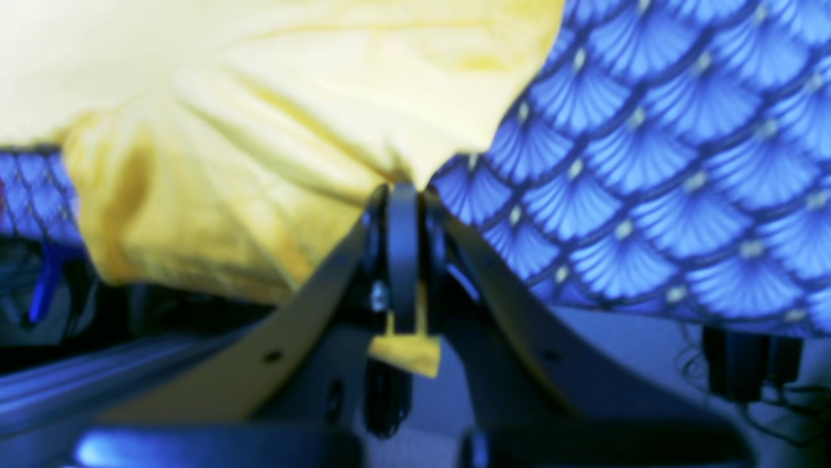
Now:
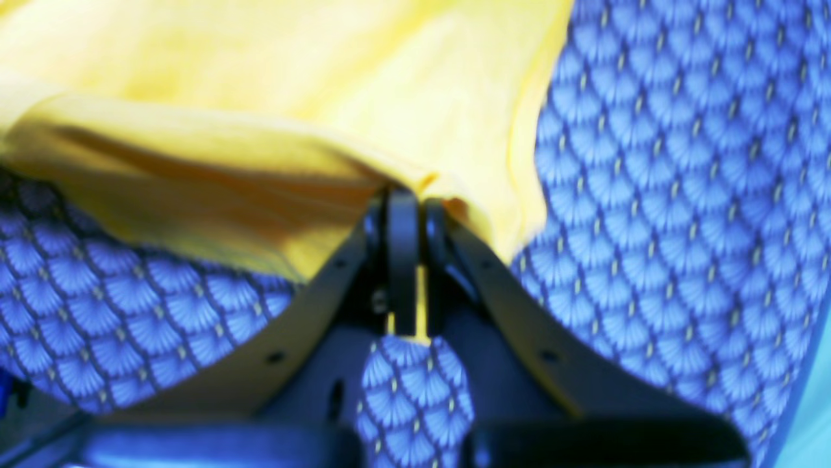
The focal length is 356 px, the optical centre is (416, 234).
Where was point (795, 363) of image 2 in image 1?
out of view
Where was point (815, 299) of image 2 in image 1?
out of view
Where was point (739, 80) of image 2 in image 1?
out of view
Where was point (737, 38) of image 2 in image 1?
out of view
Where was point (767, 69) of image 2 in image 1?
out of view
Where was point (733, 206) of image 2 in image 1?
out of view
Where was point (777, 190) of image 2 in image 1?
out of view
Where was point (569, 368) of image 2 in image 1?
on the gripper
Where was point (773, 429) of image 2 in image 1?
out of view
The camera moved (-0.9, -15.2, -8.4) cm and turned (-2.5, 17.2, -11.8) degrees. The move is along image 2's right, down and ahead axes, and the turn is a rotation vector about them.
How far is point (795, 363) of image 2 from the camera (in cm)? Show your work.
Match in image 1: out of view, so can't triangulate
Depth ≈ 23.8 cm
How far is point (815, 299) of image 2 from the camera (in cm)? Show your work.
Match in image 1: out of view, so can't triangulate
Depth ≈ 23.7 cm
